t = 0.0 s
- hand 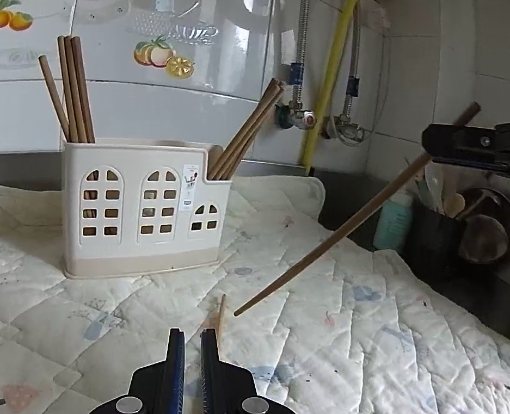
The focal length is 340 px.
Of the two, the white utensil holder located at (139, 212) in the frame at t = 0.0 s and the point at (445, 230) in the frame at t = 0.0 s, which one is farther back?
the point at (445, 230) in the frame at t = 0.0 s
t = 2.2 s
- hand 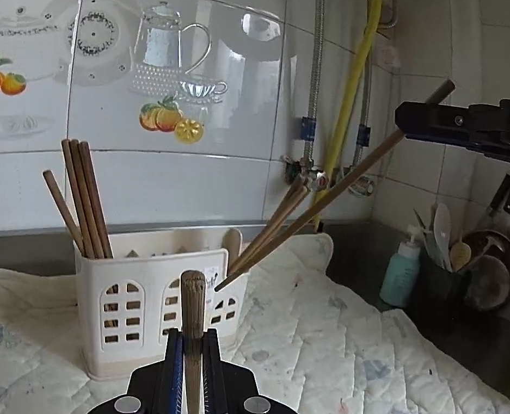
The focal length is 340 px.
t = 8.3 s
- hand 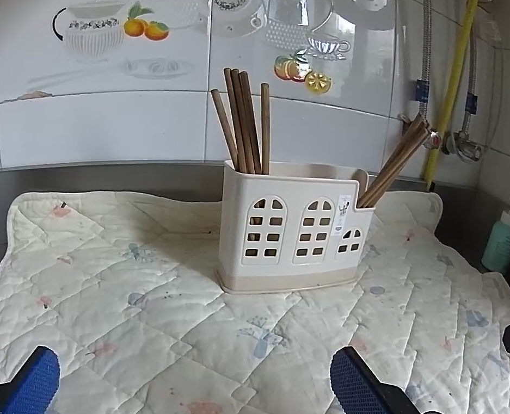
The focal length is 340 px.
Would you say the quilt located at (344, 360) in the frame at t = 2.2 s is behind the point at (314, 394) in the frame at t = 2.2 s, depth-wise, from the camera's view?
yep
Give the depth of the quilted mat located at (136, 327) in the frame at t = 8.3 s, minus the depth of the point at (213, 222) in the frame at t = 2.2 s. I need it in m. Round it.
-0.25 meters
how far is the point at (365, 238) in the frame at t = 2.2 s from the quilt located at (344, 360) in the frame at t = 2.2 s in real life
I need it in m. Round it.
roughly 0.39 meters
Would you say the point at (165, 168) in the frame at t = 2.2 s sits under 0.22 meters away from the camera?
nope
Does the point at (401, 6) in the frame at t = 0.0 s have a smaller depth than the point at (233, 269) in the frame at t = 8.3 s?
nope
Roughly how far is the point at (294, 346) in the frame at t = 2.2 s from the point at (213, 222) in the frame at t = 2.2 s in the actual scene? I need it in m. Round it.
roughly 0.24 meters
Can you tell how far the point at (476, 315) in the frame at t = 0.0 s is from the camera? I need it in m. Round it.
roughly 0.41 meters
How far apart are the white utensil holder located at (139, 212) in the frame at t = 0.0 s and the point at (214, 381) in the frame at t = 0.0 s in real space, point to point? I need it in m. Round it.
roughly 0.27 meters
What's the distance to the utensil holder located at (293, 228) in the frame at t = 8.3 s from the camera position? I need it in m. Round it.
roughly 0.37 meters
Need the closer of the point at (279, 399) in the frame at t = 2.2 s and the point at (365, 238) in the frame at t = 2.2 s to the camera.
the point at (279, 399) in the frame at t = 2.2 s
